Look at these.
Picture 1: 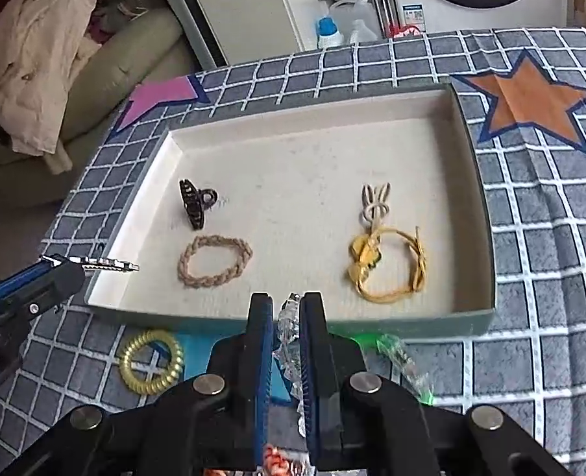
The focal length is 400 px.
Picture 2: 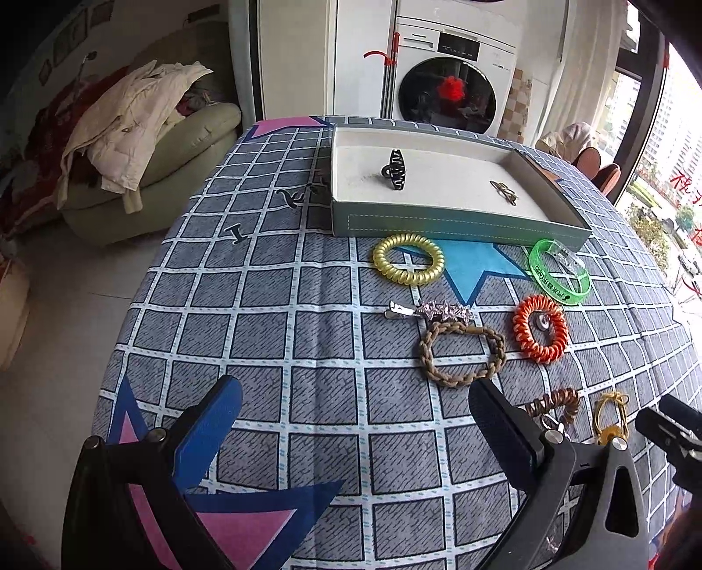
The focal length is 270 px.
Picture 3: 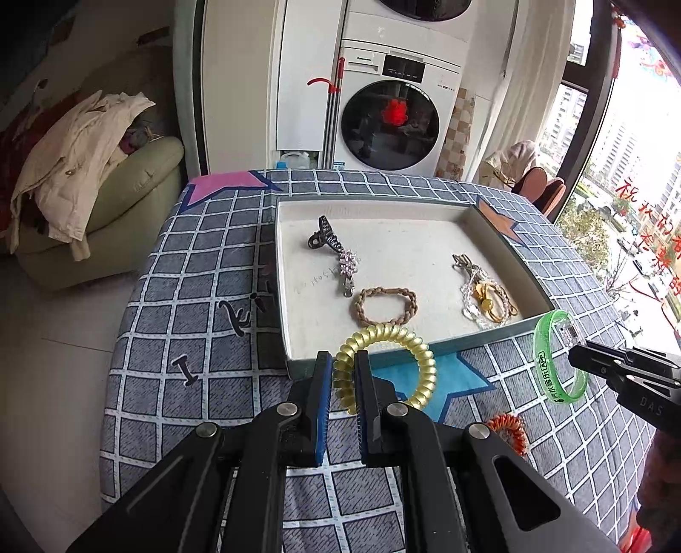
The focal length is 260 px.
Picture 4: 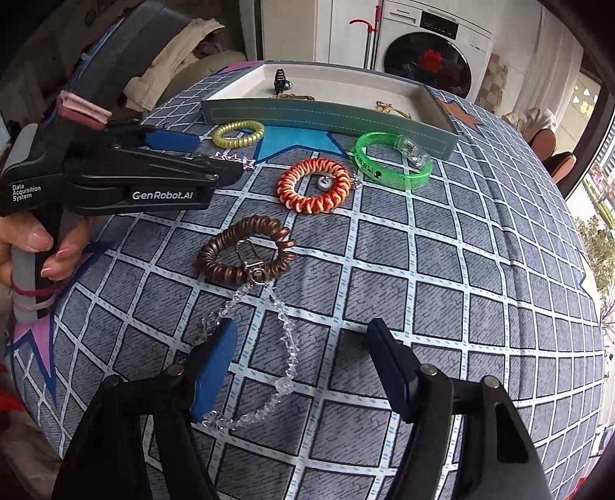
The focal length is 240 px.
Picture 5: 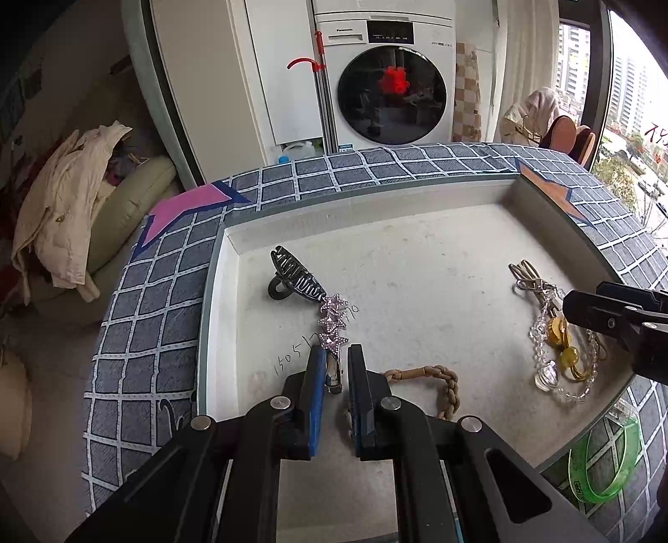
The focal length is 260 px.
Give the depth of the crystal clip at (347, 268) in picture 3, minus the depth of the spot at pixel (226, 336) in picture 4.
16.2 cm
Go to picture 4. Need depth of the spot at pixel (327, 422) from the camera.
10.0 cm
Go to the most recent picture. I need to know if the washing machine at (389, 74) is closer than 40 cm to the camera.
no
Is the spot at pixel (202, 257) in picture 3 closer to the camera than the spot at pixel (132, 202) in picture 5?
yes
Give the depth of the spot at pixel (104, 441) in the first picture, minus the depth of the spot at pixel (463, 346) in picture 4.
-5.6 cm
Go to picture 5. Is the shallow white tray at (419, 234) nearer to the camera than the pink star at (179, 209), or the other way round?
the shallow white tray
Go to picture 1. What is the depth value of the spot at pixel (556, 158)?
27.1 cm
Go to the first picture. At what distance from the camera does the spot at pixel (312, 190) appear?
32.8 cm
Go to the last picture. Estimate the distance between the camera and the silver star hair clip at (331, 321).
15.2 cm
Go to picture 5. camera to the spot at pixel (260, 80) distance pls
86.2 cm
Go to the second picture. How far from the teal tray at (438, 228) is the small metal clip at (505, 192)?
15.6 cm
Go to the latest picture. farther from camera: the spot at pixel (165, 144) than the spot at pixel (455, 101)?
no
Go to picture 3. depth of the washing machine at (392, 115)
104.4 cm
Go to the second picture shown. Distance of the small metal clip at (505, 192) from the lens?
28.4 cm
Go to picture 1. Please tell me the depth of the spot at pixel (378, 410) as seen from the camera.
6.8 cm
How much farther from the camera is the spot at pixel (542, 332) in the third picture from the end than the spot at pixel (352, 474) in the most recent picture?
4.7 cm
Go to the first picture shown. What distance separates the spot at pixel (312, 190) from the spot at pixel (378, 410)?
26.9 cm
